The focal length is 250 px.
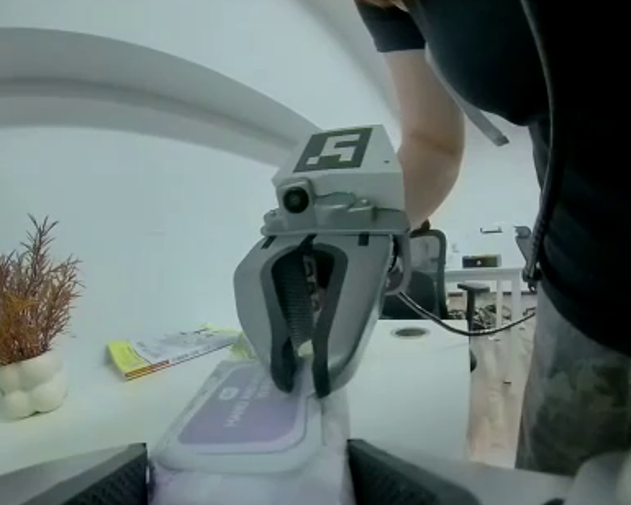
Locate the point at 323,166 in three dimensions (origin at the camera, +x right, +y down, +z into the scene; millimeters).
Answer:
(7, -61, 181)

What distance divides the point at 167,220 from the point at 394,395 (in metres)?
0.622

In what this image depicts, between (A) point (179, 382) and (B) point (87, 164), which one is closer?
(A) point (179, 382)

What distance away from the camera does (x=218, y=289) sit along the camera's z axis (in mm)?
673

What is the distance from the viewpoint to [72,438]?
122mm

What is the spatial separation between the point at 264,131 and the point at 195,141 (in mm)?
355

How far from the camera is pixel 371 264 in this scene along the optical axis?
13.7cm

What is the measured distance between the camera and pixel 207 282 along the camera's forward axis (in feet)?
2.112

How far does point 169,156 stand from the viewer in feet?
1.998

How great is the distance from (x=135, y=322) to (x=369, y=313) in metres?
0.560

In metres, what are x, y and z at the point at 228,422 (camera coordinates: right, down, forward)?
(-0.037, 0.077, 0.090)

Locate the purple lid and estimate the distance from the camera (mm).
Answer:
(241,415), 94 mm

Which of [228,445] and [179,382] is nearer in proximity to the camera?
[228,445]

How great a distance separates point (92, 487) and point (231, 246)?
74.2cm

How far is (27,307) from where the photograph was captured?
0.556ft

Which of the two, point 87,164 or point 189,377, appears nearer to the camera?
point 189,377

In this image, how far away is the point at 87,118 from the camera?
42.9 centimetres

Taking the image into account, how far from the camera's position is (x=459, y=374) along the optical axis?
0.236 metres
